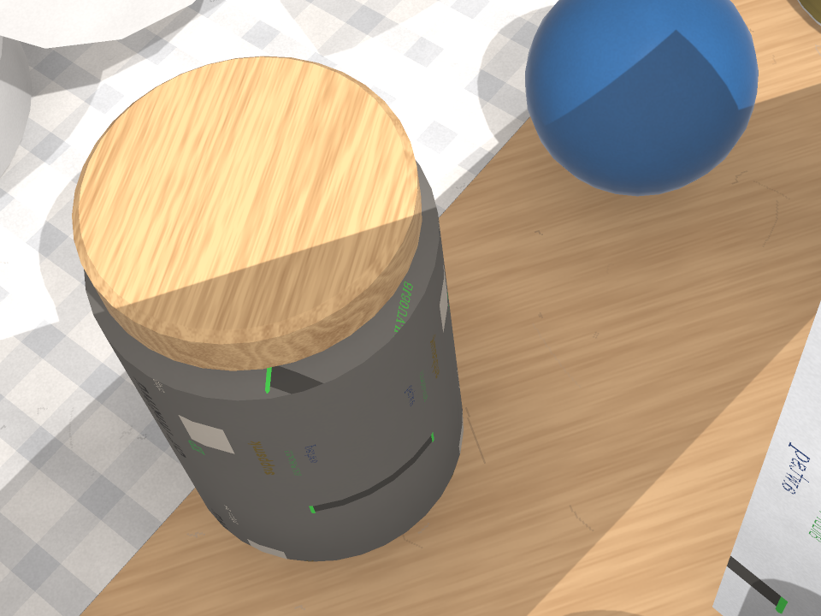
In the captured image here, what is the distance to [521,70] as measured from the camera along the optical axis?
1.420ft

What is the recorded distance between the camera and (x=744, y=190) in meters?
0.402

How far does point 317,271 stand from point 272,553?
120mm

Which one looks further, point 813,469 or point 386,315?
point 386,315

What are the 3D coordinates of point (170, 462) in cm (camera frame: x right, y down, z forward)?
(-6.8, 4.4, 37.3)

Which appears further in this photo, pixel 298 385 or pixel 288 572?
pixel 288 572

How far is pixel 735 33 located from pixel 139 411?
0.199 meters

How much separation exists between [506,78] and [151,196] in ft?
0.629

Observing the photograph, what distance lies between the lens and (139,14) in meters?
0.357

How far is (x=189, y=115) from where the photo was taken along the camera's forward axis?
10.92 inches

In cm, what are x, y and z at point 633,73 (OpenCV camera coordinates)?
(5.9, -6.3, 35.2)

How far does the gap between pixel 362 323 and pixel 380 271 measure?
0.013 metres

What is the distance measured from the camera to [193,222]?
26.3 centimetres

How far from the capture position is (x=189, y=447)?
300mm

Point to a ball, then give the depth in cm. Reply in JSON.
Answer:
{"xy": [640, 90], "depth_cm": 35.3}

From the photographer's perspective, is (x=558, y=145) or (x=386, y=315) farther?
(x=558, y=145)

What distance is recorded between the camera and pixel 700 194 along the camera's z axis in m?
0.403

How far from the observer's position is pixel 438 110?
428mm
